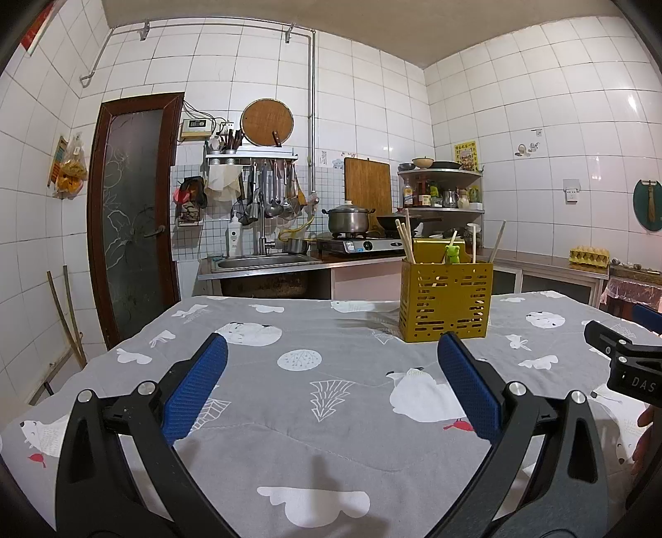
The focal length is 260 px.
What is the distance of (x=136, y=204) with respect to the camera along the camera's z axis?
1.22 metres

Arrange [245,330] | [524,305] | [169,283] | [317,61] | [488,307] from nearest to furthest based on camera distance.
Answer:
[488,307] → [245,330] → [524,305] → [169,283] → [317,61]

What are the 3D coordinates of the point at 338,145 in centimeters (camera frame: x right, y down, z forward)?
(5.5, -88.2, 177.0)

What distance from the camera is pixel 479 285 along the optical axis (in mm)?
368

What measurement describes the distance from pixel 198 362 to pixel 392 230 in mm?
1667

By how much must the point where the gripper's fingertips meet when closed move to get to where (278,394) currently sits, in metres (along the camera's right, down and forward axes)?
(-0.059, 0.112, 0.125)

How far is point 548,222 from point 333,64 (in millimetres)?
2089

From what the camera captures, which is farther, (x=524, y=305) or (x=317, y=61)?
(x=317, y=61)

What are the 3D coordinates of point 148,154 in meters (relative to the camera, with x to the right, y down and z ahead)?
(-1.150, -0.690, 1.198)

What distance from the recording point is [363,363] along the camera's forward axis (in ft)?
1.07

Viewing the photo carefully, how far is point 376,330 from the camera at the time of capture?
1.414 ft

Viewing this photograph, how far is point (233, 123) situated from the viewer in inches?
55.44

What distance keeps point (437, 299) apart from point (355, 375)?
6.99 inches

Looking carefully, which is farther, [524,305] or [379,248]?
[379,248]

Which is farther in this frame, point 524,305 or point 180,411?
point 524,305

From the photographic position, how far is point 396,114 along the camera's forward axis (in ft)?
6.53

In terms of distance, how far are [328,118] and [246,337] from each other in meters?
1.78

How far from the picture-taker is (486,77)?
1.49 meters

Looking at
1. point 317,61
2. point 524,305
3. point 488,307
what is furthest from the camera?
point 317,61

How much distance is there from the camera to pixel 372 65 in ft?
5.96

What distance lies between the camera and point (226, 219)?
1.49 m

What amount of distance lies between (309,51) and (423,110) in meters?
1.28

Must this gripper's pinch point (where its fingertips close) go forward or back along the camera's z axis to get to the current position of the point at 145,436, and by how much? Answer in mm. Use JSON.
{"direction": "back", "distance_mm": 89}

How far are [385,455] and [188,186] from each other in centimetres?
156.5

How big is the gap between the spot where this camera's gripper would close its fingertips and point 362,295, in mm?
1264

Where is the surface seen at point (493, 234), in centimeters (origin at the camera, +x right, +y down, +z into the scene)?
(134.6, -24.2, 180.5)

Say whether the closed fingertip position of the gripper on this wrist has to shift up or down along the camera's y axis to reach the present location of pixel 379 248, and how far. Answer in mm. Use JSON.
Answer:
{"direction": "up", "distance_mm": 119}
